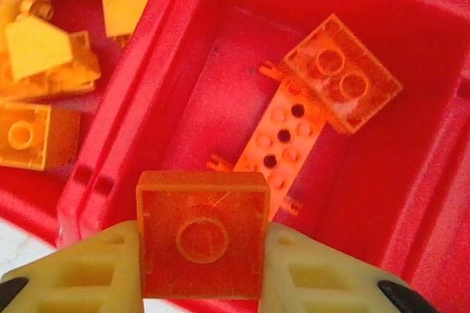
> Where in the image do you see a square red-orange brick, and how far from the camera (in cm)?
(203,234), 8.2 centimeters
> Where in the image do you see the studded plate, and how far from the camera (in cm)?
(282,142), 18.7 centimeters
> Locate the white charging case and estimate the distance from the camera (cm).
no white charging case visible
